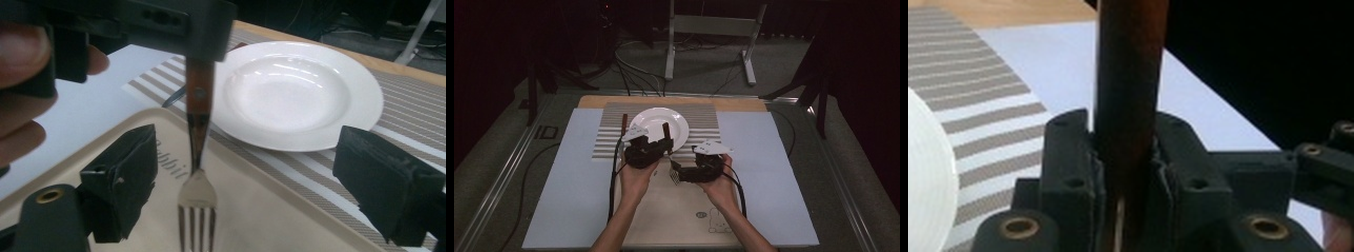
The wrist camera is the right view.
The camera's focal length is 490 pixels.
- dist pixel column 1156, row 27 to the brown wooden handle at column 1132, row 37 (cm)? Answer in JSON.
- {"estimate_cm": 0.4}
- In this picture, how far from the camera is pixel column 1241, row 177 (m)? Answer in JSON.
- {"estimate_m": 0.171}
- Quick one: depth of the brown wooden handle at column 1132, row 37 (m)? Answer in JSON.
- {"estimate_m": 0.081}
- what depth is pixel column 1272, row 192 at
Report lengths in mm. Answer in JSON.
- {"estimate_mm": 174}
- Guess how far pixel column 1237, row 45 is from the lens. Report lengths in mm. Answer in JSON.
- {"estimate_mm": 925}
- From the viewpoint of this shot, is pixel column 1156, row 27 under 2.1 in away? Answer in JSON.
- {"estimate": false}
